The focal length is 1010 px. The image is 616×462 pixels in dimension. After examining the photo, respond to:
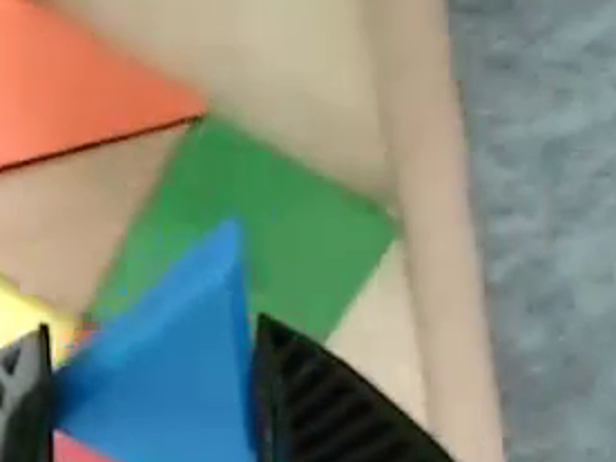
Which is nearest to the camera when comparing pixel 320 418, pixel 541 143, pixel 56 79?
pixel 320 418

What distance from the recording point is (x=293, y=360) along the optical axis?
0.387ft

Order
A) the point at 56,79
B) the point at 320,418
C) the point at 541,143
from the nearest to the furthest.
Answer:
the point at 320,418 → the point at 56,79 → the point at 541,143

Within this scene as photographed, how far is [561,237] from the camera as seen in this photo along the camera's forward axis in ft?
0.564

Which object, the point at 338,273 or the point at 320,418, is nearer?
the point at 320,418

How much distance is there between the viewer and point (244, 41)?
0.149 metres

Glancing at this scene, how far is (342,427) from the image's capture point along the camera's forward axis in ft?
0.350

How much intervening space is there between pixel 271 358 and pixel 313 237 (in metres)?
0.041

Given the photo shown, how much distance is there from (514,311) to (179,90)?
7.0 centimetres

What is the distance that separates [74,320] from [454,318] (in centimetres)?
6.2

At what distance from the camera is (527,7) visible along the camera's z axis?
160 millimetres

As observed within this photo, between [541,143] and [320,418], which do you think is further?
[541,143]

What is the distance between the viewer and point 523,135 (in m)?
0.166

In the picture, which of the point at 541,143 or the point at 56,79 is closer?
the point at 56,79

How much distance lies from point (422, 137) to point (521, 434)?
0.196 feet

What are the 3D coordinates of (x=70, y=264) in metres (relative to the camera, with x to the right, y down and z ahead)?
(-0.036, 0.005, 0.151)

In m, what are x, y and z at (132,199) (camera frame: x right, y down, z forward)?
(-0.026, -0.005, 0.149)

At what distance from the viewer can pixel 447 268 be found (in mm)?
167

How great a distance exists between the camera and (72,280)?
151 millimetres

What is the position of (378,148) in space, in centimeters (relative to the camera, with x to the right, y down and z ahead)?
(1.1, -1.3, 15.7)

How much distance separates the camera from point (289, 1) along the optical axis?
5.80 inches

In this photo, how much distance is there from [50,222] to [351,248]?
0.046m

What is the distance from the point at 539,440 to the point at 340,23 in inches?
3.32
